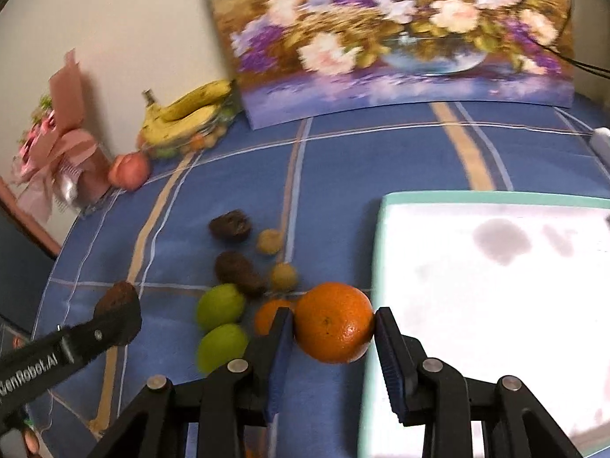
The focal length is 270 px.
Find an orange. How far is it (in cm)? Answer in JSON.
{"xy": [333, 323], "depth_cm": 10.4}
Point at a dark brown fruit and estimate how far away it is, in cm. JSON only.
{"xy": [233, 267], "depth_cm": 23.5}
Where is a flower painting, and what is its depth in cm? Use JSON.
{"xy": [323, 25], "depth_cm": 29.0}
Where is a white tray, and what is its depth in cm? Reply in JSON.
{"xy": [535, 287], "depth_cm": 18.1}
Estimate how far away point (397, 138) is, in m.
0.315
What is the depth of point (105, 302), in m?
0.105
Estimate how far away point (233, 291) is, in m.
0.221
